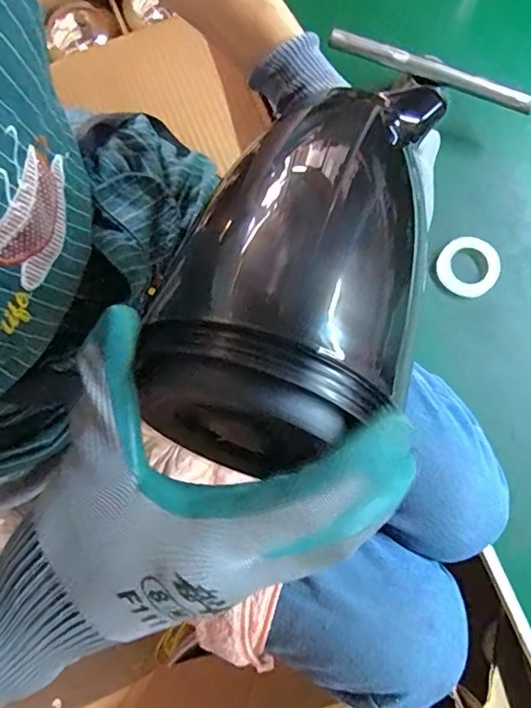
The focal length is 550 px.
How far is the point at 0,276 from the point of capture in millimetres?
325

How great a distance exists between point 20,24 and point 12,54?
1.4cm

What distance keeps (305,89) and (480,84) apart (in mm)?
248

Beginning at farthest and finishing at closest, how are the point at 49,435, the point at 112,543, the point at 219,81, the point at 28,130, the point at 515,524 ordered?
the point at 219,81
the point at 515,524
the point at 49,435
the point at 28,130
the point at 112,543

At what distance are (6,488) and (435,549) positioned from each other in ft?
1.091

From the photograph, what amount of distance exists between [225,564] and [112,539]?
4.3 centimetres

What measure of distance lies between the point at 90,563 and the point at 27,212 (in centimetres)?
19.7

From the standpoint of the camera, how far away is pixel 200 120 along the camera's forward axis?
0.631m

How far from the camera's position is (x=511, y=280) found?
523 millimetres

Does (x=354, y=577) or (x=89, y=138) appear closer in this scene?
(x=354, y=577)

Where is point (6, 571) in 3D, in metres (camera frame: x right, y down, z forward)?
(-0.096, 0.080, 0.223)

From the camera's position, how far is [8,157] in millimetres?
281

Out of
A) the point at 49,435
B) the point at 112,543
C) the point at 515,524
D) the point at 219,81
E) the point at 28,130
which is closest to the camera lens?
the point at 112,543

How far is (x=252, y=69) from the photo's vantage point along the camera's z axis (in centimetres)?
34.6

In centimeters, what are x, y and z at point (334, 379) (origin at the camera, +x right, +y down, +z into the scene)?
(2.6, 0.9, 20.7)

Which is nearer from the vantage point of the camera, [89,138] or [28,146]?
[28,146]

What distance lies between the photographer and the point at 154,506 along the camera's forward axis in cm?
21.7

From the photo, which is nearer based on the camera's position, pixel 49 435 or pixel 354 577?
pixel 354 577

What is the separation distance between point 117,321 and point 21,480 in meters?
0.284

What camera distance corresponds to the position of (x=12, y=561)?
22.2cm

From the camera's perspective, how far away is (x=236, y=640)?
0.391 metres

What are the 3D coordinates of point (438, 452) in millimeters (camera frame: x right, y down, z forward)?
(122, 68, 387)

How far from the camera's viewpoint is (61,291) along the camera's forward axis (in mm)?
375
